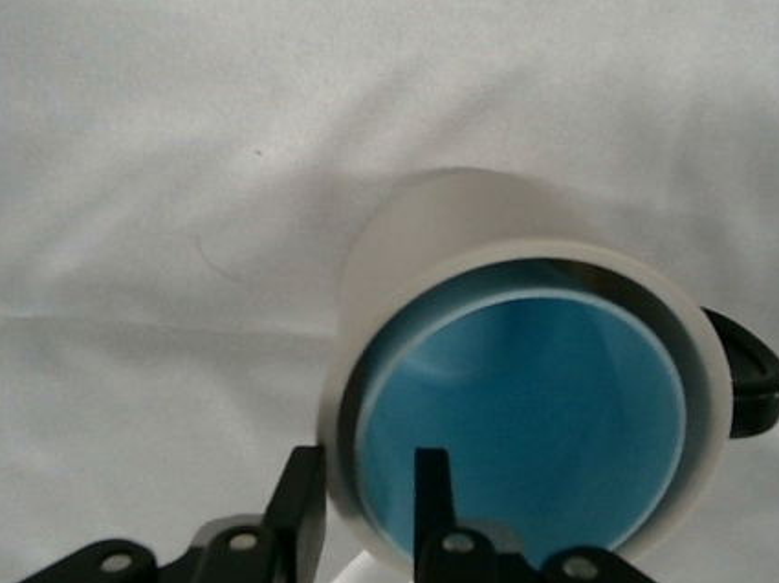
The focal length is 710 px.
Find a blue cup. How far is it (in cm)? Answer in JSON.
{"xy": [547, 393], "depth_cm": 21.1}
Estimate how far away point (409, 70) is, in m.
0.216
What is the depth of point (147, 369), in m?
0.238
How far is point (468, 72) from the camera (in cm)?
21.8
